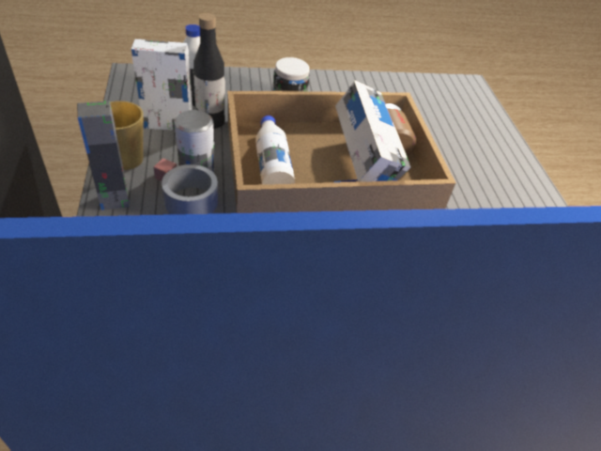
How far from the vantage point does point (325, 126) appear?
3.787 ft

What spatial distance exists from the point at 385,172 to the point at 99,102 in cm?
48.8

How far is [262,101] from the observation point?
3.617ft

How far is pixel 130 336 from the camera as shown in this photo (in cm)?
49.3

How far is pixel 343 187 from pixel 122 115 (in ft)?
1.436

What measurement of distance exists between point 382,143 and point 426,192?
0.124 metres

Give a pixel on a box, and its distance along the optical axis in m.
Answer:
(103,153), 0.840 m

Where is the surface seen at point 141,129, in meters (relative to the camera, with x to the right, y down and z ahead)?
(-0.288, -0.175, 0.958)

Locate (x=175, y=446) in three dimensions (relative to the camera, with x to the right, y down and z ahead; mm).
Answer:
(-165, 293, 696)

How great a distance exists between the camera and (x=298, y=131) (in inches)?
44.59

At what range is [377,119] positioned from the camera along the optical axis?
983mm

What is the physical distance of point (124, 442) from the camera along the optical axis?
66.4 cm

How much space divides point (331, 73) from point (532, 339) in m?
0.904

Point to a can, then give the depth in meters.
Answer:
(194, 139), 0.920 meters

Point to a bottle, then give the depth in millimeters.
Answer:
[209,72], 1016 millimeters

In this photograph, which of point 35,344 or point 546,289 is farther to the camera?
point 546,289

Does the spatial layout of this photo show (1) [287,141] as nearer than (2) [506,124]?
Yes

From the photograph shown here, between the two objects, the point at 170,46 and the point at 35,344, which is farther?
the point at 170,46

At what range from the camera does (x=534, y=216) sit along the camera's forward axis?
450 millimetres

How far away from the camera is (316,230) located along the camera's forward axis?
416 mm
